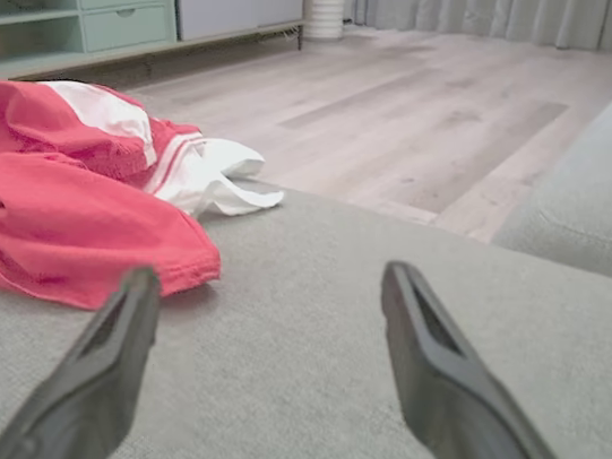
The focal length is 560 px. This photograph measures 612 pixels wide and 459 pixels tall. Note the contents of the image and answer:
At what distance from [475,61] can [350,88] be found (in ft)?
3.006

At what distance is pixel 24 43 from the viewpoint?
6.483 ft

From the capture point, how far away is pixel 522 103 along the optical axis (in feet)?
7.260

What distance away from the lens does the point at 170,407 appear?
0.246m

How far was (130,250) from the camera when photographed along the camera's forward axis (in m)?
0.324

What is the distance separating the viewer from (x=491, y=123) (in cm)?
195.6

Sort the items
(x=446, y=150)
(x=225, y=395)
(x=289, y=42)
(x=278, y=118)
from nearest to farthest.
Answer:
1. (x=225, y=395)
2. (x=446, y=150)
3. (x=278, y=118)
4. (x=289, y=42)

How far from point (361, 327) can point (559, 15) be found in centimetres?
358.4

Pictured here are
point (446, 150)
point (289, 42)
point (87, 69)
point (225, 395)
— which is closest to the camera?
point (225, 395)

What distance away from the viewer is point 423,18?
3.780m

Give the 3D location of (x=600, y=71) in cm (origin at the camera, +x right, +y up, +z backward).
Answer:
(138.3, 74.4, -273.5)

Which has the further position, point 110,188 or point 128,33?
point 128,33

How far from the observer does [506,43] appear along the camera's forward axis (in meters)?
3.422

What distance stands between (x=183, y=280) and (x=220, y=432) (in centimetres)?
9.4

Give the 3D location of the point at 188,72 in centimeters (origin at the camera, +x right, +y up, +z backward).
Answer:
(-54.9, 73.0, -257.7)

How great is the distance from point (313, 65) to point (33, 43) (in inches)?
51.01

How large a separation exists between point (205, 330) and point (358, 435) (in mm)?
101

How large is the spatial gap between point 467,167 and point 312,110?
2.267 ft

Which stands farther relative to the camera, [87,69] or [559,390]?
[87,69]

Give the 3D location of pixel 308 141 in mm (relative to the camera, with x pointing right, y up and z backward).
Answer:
(5, 272, -1747)

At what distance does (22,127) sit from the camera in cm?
39.6

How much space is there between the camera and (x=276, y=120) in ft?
6.375

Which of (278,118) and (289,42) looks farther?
(289,42)
